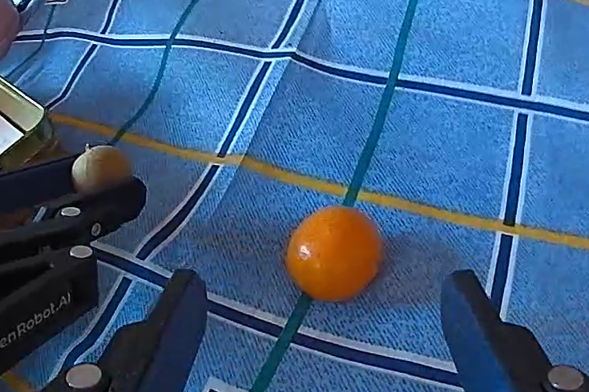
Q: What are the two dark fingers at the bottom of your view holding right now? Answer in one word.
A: Nothing
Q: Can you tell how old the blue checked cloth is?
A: No, I can't tell its age
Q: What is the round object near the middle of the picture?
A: An orange
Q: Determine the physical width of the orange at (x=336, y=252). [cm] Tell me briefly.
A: Around 3.9cm, I'd say.
